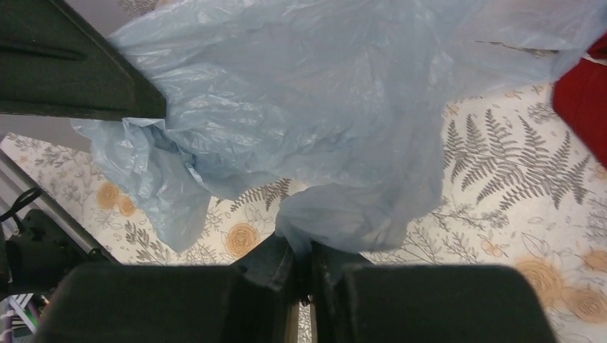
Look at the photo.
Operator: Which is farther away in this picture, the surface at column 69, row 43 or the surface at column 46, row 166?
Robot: the surface at column 46, row 166
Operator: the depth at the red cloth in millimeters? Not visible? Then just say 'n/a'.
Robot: 290 mm
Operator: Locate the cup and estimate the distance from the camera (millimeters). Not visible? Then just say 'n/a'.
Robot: n/a
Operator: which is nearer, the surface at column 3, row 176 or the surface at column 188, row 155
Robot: the surface at column 188, row 155
